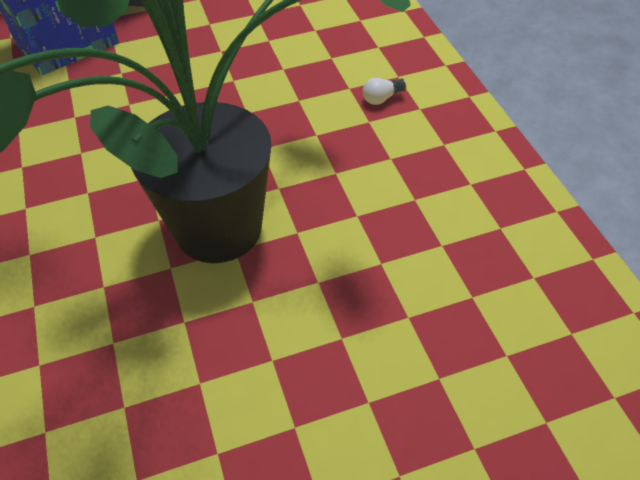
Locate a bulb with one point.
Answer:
(382, 89)

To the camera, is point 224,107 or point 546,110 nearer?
point 224,107

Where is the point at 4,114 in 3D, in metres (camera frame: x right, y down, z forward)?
(-0.141, -0.056, 0.294)

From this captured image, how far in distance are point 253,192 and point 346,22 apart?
300mm

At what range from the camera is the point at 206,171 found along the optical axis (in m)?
0.407

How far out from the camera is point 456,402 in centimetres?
39.5

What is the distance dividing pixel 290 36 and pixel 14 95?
0.379m

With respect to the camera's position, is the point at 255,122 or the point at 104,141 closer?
the point at 104,141

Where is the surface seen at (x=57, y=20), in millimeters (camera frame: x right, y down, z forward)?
(-230, -192, 576)

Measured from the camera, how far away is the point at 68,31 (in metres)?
0.589

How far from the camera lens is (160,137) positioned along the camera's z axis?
0.356 meters

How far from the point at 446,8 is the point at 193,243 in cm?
147.9

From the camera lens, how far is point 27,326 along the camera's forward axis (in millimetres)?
435

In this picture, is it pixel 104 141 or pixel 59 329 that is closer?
pixel 104 141

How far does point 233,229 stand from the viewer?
1.416 feet

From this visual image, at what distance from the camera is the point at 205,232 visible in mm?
425

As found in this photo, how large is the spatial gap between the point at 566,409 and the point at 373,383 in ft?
0.378

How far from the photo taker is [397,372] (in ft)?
1.340
